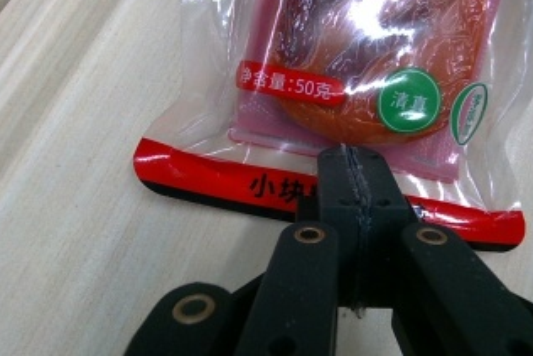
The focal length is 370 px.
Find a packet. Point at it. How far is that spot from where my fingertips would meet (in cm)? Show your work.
Where the fingertips would meet: at (346, 178), depth ≈ 11.4 cm
Packet: at (376, 49), depth ≈ 8.9 cm
Forward = object depth - fingertip depth = 8.9 - 11.4 = -2.5 cm
Right of the fingertips ≈ 0.5 cm
Down from the fingertips ≈ -3.3 cm
Straight-line distance = √(forward² + right² + down²) = √((-2.5)² + 0.5² + (-3.3)²) = 4.2 cm
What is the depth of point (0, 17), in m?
0.12
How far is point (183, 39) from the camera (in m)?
0.12
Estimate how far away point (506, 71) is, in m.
0.13
